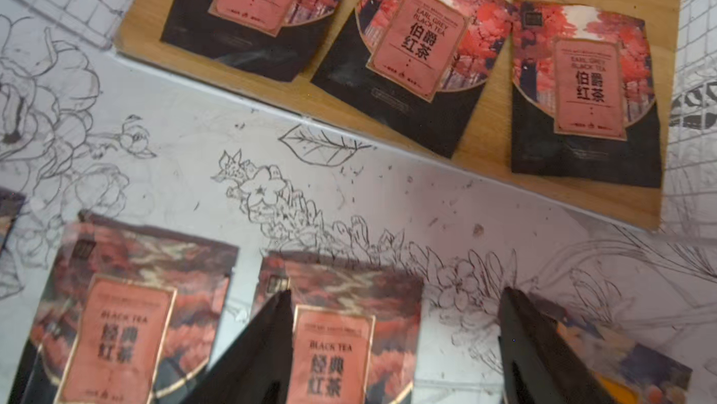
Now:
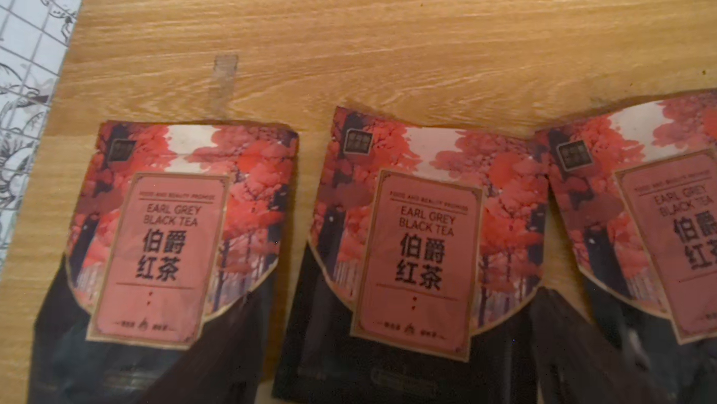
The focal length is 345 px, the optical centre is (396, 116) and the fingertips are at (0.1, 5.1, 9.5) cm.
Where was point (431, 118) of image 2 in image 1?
out of view
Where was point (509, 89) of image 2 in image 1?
out of view
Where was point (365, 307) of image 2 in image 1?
[379, 54]
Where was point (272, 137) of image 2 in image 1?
out of view
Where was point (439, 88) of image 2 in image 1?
out of view
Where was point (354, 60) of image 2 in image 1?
out of view
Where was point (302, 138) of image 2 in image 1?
out of view
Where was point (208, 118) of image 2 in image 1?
out of view
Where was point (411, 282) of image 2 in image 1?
[410, 51]
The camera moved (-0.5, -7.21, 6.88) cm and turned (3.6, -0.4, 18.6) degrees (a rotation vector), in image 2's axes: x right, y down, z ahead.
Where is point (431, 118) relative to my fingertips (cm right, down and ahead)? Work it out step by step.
Same point in image 1: out of view, so can't triangulate
Depth ~ 13.4 cm
Right of the camera = (x - centre x) * depth / focal length = (431 - 396) * 13.4 / 345 = 1.4 cm
Down from the camera = (y - centre y) * depth / focal length = (118 - 116) * 13.4 / 345 = 0.1 cm
From the fingertips = (right, down, depth) - fingertips = (1.4, 0.1, 13.4) - (0.1, 5.1, 9.5) = (1.3, -5.0, 3.9) cm
Would the fingertips close on that exact spot? no
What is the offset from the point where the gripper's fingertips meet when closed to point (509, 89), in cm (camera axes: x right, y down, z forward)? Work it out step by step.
Same point in image 1: out of view, so can't triangulate
Depth ~ 13.7 cm
Right of the camera = (x - centre x) * depth / focal length = (509 - 396) * 13.7 / 345 = 4.5 cm
Down from the camera = (y - centre y) * depth / focal length = (89 - 116) * 13.7 / 345 = -1.1 cm
From the fingertips = (right, down, depth) - fingertips = (4.5, -1.1, 13.7) - (0.1, 5.1, 9.5) = (4.4, -6.2, 4.2) cm
Would the fingertips close on that exact spot? no
